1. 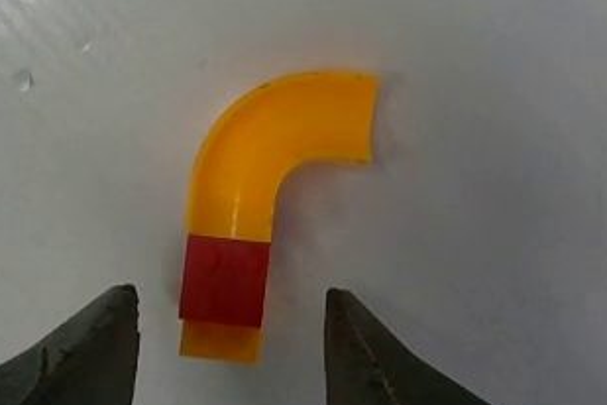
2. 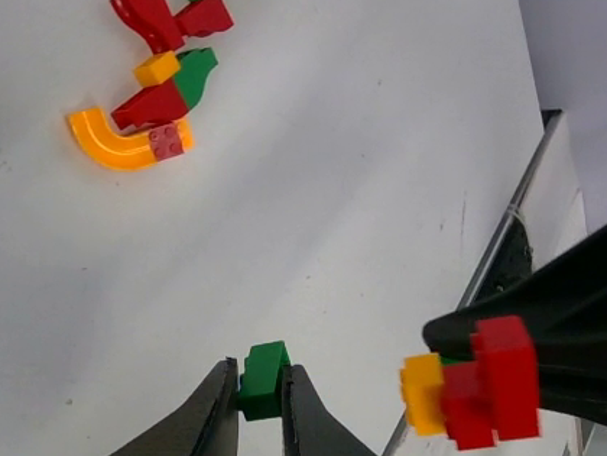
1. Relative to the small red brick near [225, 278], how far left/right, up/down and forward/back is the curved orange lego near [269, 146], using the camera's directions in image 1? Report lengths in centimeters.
Right 0.8 cm, up 2.4 cm, back 0.6 cm.
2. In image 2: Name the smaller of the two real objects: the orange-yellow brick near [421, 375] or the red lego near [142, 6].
The orange-yellow brick.
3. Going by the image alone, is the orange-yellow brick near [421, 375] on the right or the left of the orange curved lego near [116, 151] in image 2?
Right.
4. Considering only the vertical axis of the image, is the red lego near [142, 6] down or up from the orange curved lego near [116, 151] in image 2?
Up.
